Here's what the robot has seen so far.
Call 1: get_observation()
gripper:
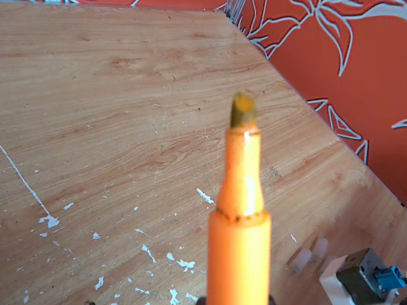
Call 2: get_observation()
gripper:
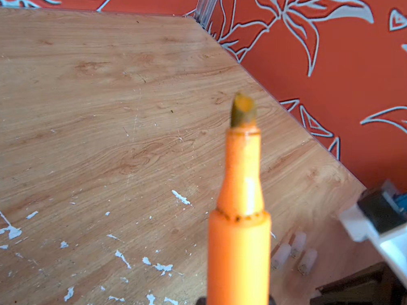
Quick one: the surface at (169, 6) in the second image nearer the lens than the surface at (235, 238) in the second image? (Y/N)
N

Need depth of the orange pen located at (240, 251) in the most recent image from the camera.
63 millimeters

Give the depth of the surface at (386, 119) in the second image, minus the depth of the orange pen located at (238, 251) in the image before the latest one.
501 millimeters

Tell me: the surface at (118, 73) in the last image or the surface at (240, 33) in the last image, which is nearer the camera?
the surface at (118, 73) in the last image

